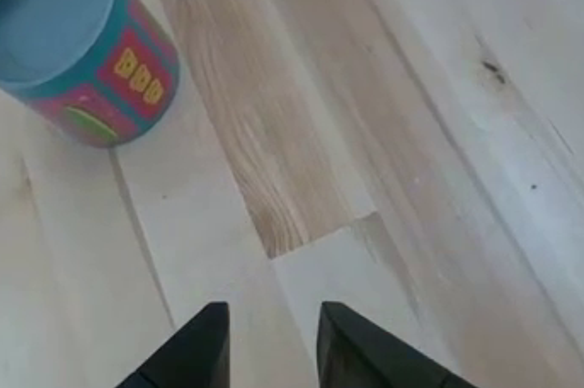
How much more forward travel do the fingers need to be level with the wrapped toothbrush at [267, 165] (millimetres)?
I don't see any wrapped toothbrush in this image.
